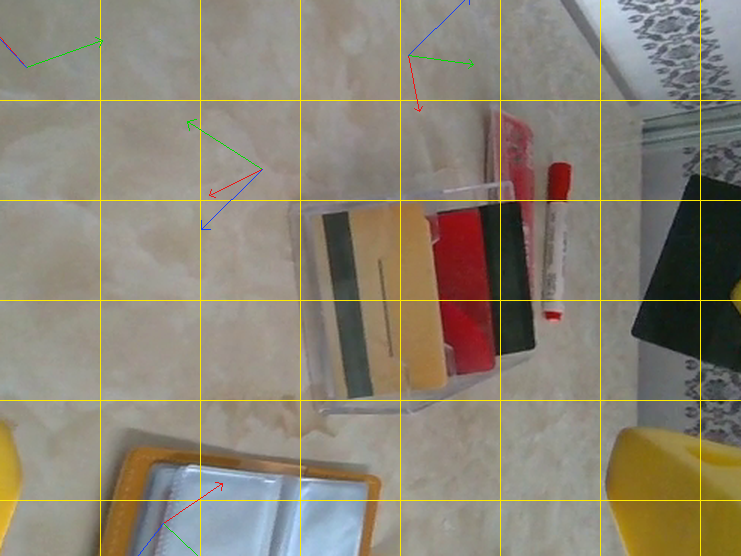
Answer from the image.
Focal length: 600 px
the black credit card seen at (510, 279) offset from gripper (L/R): right 4.3 inches
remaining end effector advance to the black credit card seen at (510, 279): 8.4 inches
